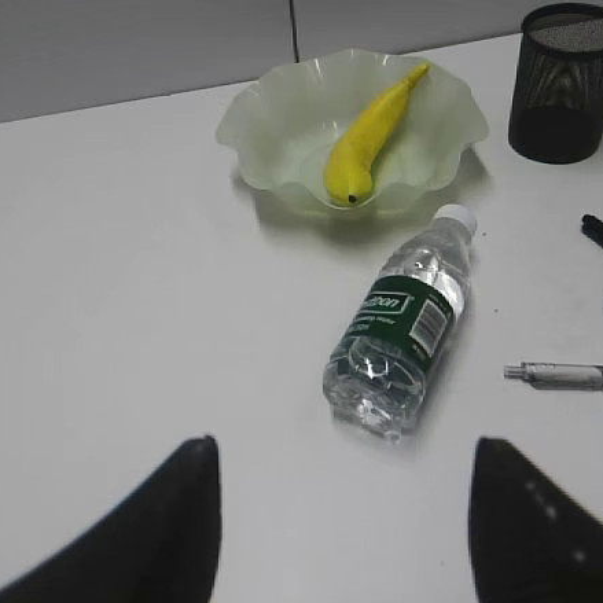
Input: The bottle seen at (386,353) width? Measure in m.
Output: About 0.055 meters.
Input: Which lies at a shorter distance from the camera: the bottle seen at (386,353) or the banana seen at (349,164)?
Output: The bottle.
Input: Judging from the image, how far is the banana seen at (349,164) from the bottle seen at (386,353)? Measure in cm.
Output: About 17.5 centimeters.
